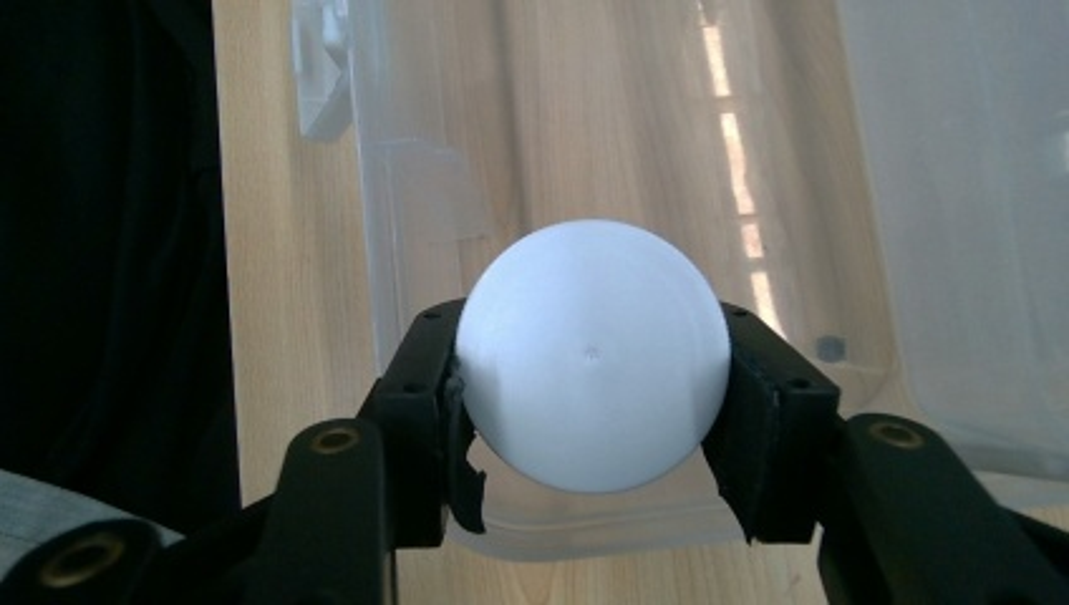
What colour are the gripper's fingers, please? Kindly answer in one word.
Black
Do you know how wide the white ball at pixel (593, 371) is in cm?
4.2 cm
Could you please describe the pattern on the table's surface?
It has a light wood-grain pattern.
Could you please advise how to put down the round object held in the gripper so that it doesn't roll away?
Lower it gently, then release slowly.
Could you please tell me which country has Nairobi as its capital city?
Kenya
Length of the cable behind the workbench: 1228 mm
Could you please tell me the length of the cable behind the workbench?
1228 mm
